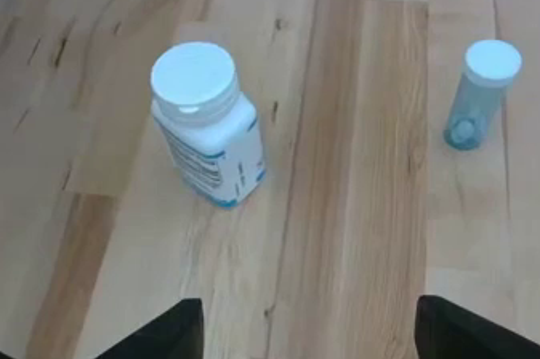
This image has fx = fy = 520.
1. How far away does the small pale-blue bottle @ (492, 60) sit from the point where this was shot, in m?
0.252 meters
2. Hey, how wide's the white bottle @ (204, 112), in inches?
1.8 inches
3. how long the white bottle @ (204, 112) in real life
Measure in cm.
8.7 centimeters
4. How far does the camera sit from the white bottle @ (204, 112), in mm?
233 millimeters
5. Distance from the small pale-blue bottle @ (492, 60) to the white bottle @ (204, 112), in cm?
14.3 centimeters
